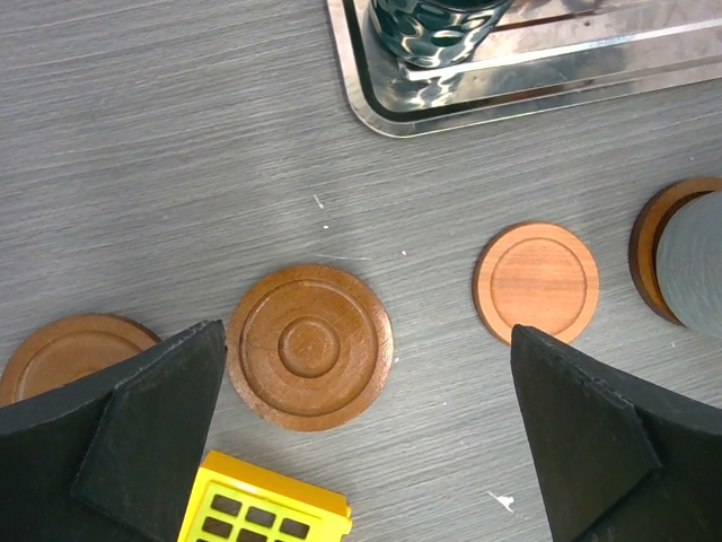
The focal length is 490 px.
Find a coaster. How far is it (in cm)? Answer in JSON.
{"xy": [309, 328], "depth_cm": 32.2}
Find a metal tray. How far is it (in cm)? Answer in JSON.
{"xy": [569, 53], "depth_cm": 34.5}
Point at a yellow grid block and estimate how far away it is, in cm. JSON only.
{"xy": [253, 505], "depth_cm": 29.1}
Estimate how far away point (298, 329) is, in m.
0.321
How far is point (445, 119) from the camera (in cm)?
33.1
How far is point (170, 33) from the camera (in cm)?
31.9
